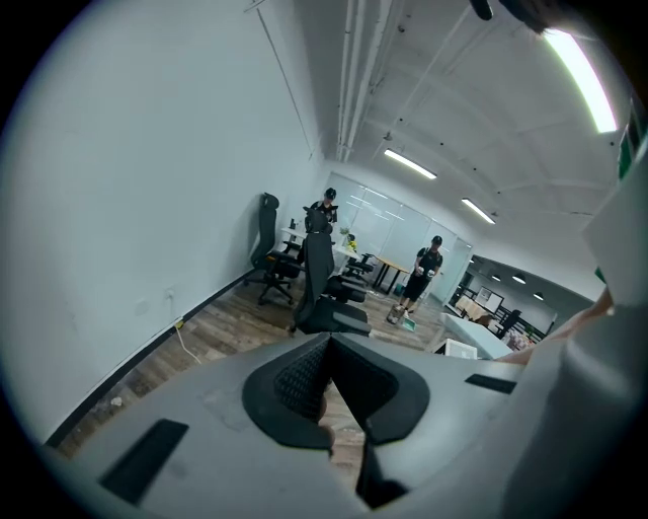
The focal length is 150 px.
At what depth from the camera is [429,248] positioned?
243.2 centimetres

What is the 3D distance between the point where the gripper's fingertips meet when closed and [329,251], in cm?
123.4

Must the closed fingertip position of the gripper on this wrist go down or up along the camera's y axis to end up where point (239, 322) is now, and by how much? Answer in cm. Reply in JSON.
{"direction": "down", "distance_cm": 50.7}

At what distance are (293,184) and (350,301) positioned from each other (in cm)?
212.0

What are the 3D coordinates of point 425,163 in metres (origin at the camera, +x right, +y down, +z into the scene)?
(2.517, -2.478, 3.156)

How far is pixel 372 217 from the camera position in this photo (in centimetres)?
394.3

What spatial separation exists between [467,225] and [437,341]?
4.718 m

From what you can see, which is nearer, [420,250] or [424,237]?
[420,250]

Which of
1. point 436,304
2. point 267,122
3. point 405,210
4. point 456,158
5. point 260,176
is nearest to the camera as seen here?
point 267,122

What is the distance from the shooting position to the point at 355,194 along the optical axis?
3.810m

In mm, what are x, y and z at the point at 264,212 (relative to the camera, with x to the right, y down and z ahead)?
(-650, -497, 1488)

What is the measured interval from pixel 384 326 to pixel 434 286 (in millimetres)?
4126

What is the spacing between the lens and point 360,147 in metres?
3.466

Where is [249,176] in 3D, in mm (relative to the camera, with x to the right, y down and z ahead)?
(-679, -728, 1159)

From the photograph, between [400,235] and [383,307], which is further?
[400,235]

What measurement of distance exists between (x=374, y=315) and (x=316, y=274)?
173.6 centimetres

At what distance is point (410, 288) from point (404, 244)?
1921 mm

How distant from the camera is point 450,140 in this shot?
2.139 meters

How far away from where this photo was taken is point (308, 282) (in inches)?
35.55

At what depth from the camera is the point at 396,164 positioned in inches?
139.79

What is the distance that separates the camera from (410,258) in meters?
4.180

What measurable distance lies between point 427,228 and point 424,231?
13.6 cm

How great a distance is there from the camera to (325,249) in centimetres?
118.5

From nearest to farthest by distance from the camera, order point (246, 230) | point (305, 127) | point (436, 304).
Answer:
point (246, 230), point (305, 127), point (436, 304)

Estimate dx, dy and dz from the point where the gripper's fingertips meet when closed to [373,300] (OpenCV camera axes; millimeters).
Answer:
(880, 733, 2761)

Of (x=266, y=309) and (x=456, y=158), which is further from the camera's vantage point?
(x=456, y=158)

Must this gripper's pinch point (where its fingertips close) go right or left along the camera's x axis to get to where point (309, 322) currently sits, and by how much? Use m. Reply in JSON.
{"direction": "left", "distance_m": 0.129}
